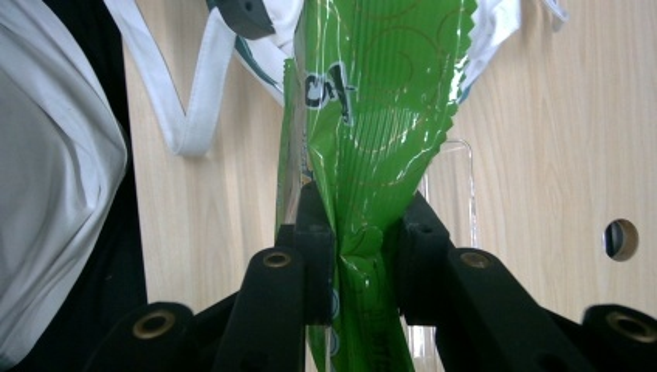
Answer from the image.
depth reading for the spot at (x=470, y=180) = 35.6cm
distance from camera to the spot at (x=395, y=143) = 7.8cm
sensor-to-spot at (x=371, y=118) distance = 7.6cm
